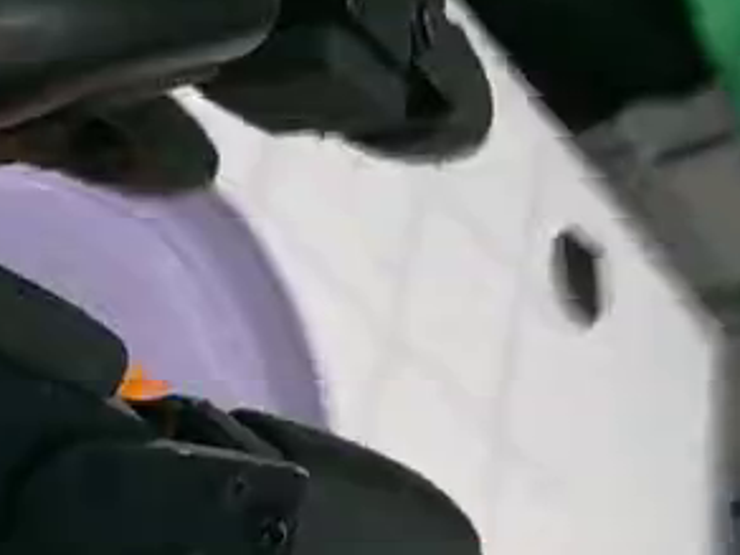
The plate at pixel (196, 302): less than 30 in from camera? Yes.
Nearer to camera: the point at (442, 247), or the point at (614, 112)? point at (442, 247)
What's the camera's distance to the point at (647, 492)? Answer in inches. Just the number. 23.4
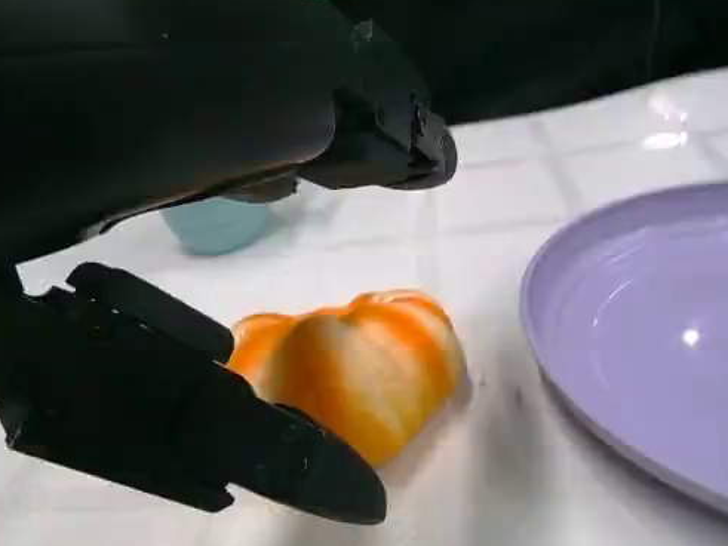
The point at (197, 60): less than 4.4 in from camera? Yes.
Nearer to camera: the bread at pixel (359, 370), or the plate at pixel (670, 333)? bread
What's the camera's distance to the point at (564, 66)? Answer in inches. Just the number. 26.4
